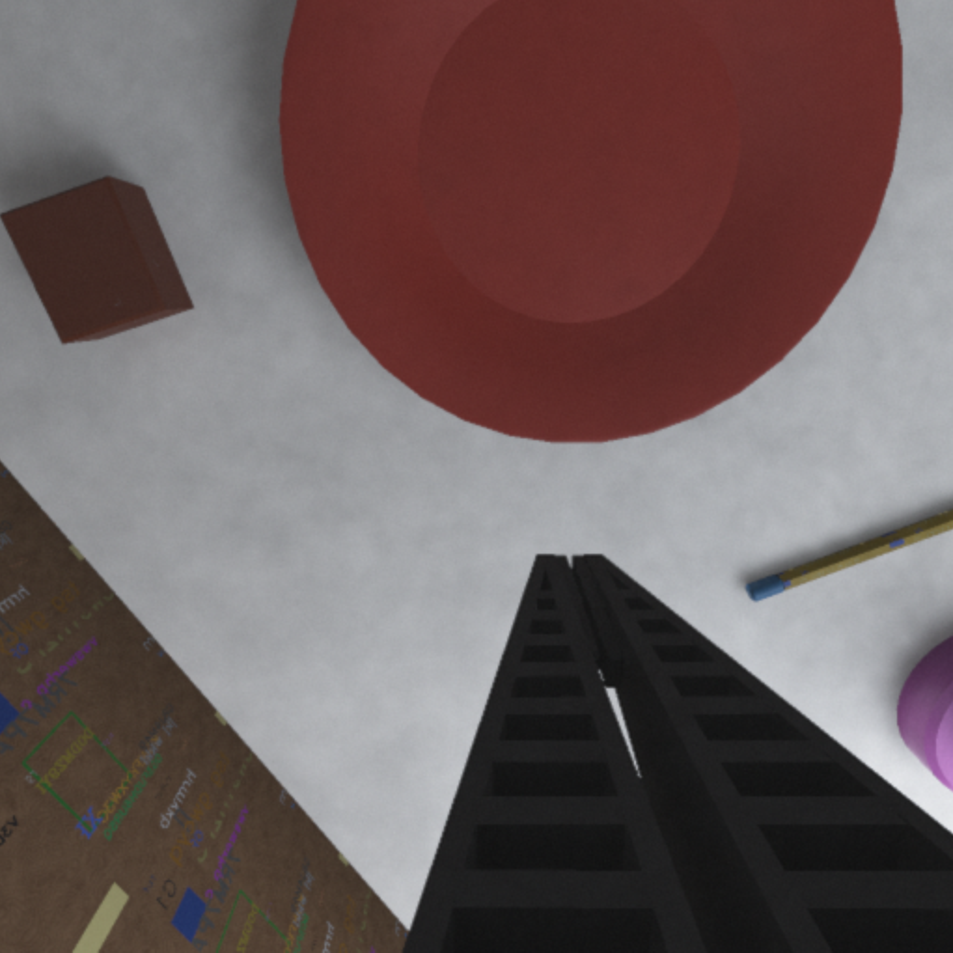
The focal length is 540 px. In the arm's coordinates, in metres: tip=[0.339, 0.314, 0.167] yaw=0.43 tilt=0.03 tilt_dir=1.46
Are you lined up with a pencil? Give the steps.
Pencil: pixel (870, 549)
Spot straight below the gripper: (518, 434)
Gap right in the image ≈ 0.160 m
Gap up in the image ≈ -0.059 m
Image right, in the arm's axes = (cos(yaw), sin(yaw)) = (cos(0.43), sin(0.43)) = (0.909, 0.417)
Image up, in the arm's axes = (-sin(yaw), cos(yaw)) = (-0.417, 0.909)
Move = gap right × image right + gap up × image up = 0.160 × (0.909, 0.417) + (-0.059) × (-0.417, 0.909) = (0.170, 0.013) m
New position = tip + move = (0.339, 0.314) + (0.170, 0.013) = (0.509, 0.327) m
Distance to move = √(0.170² + 0.013²) = 0.170 m
Lined up (within 0.02 m)? 0.170 ≥ 0.02, so no
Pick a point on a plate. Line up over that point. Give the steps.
Plate: pixel (588, 150)
Spot straight below the gripper: (518, 434)
Gap right in the image ≈ 0.027 m
Gap up in the image ≈ 0.105 m
Image right, in the arm's axes = (cos(yaw), sin(yaw)) = (cos(0.43), sin(0.43)) = (0.909, 0.417)
Image up, in the arm's axes = (-sin(yaw), cos(yaw)) = (-0.417, 0.909)
Move = gap right × image right + gap up × image up = 0.027 × (0.909, 0.417) + 0.105 × (-0.417, 0.909) = (-0.019, 0.107) m
New position = tip + move = (0.339, 0.314) + (-0.019, 0.107) = (0.320, 0.421) m
Distance to move = √((-0.019)² + 0.107²) = 0.109 m
Lined up before moving (within 0.02 m)? 0.109 ≥ 0.02, so no
